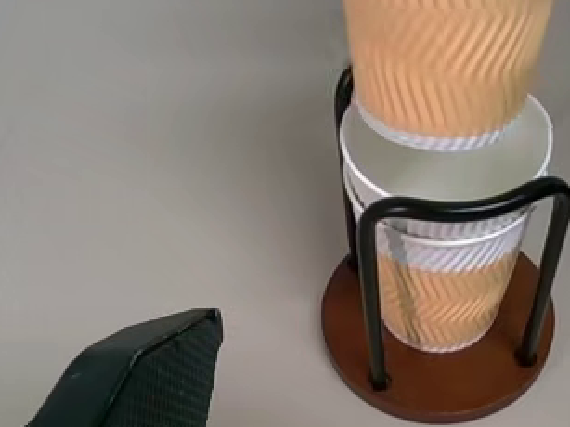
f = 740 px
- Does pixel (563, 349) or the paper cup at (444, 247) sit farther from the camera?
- Pixel (563, 349)
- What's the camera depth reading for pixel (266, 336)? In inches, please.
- 13 inches
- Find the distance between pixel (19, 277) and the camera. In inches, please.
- 14 inches
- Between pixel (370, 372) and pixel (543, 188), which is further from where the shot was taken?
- Pixel (370, 372)
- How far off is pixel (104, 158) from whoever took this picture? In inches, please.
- 16 inches
